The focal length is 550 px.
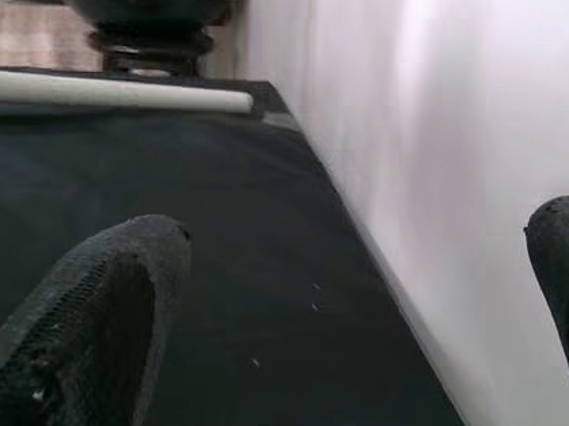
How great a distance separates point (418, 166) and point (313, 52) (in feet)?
1.037

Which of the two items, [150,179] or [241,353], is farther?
[150,179]

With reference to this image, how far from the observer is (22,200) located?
1.445 feet

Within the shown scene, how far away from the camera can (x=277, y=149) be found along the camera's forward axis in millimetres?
594

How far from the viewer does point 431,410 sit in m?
0.283

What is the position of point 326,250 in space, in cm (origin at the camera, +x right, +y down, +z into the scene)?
(3.1, 2.7, 40.9)

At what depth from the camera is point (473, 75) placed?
274 mm

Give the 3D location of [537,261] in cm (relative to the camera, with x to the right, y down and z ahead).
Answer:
(4.4, 0.8, 9.7)

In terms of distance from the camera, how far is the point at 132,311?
3.04 inches

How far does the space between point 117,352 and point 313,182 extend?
45.0 centimetres

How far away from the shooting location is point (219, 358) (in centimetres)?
30.1

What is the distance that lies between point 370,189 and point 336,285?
101 mm

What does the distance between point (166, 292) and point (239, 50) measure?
1.180 m

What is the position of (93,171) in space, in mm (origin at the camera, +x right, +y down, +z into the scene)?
(-168, -37, 498)

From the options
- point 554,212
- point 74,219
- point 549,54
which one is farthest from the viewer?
point 74,219

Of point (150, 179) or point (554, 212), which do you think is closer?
point (554, 212)

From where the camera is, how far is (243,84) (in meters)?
0.820

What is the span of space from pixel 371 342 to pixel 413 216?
0.279 ft

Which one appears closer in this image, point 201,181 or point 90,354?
point 90,354

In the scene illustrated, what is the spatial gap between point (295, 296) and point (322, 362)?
2.33 inches

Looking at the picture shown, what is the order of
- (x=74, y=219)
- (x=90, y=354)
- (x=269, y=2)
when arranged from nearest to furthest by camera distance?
(x=90, y=354), (x=74, y=219), (x=269, y=2)

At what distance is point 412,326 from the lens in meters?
0.340

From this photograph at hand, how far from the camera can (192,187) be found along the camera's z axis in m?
0.485
